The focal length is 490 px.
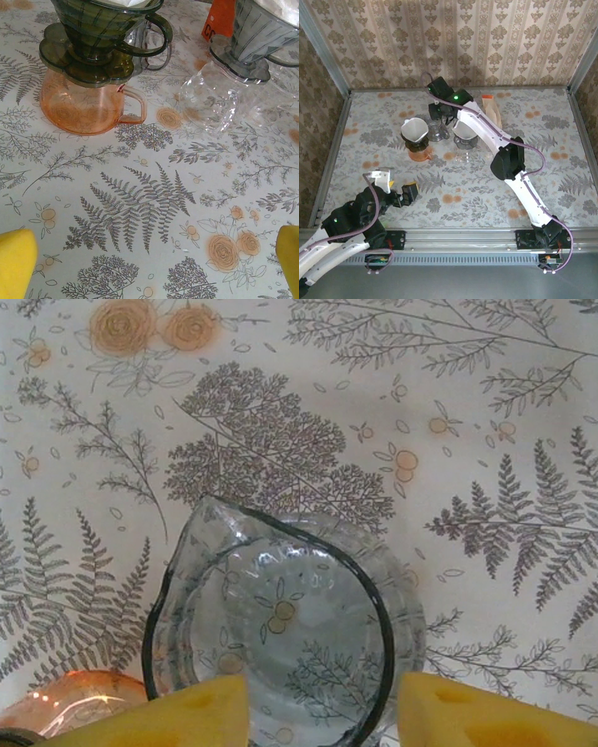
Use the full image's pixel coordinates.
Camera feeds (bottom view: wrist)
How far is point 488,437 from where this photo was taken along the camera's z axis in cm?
23.9

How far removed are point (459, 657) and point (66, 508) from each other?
8.52 inches

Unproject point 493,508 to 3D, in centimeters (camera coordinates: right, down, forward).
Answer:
(9.5, -0.7, 23.4)

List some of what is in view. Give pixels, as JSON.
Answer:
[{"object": "clear glass jug", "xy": [277, 638]}]

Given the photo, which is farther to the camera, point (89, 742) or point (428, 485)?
point (428, 485)

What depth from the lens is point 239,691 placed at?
0.087 metres

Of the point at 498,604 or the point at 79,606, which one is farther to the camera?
the point at 79,606

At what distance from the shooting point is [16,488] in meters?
0.273

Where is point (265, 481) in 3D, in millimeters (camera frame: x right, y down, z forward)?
(-17, -22, 253)

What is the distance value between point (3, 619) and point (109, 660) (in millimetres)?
65

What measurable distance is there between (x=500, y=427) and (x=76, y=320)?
0.246m

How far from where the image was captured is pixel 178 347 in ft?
0.891

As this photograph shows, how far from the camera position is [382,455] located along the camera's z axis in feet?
0.807

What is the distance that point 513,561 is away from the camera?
0.751 feet

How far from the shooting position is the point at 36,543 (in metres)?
0.266

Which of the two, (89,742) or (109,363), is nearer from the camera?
(89,742)

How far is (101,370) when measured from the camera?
0.276 metres

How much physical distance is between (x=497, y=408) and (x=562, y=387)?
34 millimetres
